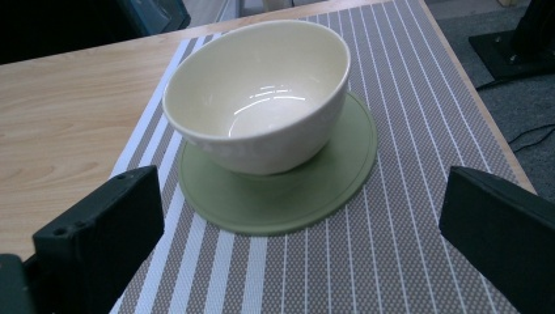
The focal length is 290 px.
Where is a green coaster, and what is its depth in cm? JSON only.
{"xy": [282, 196], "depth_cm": 19.3}
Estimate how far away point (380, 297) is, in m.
0.147
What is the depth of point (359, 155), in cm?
20.0
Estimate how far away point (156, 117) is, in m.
0.291
